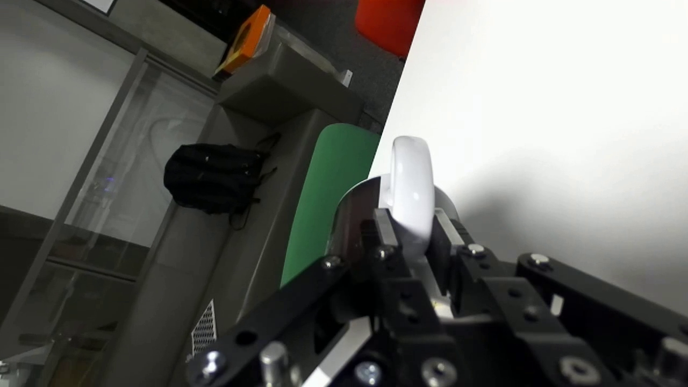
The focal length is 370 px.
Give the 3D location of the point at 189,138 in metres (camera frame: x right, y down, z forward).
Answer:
(-1.004, -0.365, 2.478)

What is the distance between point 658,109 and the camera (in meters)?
0.296

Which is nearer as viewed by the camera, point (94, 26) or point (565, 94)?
point (565, 94)

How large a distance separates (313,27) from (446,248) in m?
3.506

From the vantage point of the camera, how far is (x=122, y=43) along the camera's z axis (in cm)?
221.9

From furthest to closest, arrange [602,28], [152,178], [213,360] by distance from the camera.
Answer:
1. [152,178]
2. [602,28]
3. [213,360]

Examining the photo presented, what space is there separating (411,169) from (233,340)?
0.347ft

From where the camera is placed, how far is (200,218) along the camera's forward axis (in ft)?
6.045

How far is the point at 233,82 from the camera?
1878 millimetres

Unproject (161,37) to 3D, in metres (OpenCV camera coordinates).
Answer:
(-1.055, -0.926, 2.193)

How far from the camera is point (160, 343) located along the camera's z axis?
1720 millimetres

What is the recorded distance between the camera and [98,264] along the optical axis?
2.127 metres

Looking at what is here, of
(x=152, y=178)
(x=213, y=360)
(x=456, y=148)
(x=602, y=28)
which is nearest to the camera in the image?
(x=213, y=360)

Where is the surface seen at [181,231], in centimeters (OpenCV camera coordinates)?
(-76.6, 18.7, 180.0)

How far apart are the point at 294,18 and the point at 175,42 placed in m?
1.938

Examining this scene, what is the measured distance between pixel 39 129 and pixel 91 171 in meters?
0.333

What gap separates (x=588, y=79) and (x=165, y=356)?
1.939 metres

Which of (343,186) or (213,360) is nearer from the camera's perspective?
(213,360)

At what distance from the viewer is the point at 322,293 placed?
10.9 cm

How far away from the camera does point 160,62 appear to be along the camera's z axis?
88.69 inches

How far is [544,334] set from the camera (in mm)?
83

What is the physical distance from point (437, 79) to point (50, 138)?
2.346m
